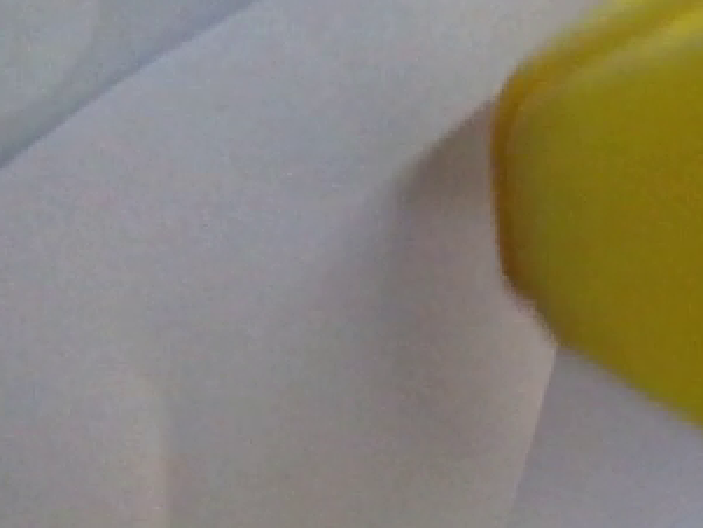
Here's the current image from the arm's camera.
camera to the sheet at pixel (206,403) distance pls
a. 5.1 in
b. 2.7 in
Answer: b.
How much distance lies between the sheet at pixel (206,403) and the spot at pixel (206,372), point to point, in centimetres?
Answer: 0.2 cm
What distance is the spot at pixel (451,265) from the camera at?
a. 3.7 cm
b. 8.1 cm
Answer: b.
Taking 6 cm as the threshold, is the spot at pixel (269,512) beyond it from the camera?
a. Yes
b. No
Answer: a.
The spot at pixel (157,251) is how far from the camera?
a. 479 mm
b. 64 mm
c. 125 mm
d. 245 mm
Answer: b.
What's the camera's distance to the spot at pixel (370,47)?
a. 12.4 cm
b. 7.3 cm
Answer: b.
